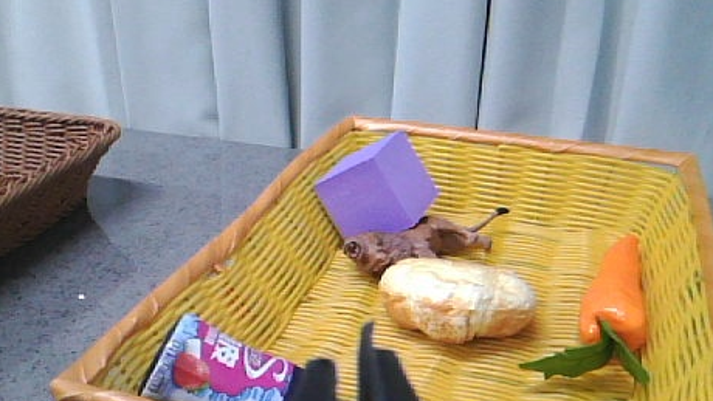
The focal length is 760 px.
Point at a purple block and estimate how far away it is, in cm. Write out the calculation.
Location: (380, 188)
Opposite edges: (332, 217), (424, 165)
Span in the image = sqrt((424 - 332)^2 + (217 - 165)^2) = 106 px
Real span: about 8.0 cm
Distance = focal length * real span / span in the image = 760 * 8.0 / 106 = 57.4 cm
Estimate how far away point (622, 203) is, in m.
0.608
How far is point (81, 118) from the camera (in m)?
0.673
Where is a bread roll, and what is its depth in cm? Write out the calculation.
Location: (459, 301)
Opposite edges: (383, 301), (535, 301)
Span in the image = 535 - 383 = 152 px
Real span: about 9.3 cm
Distance = focal length * real span / span in the image = 760 * 9.3 / 152 = 46.5 cm
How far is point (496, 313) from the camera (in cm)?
45.8
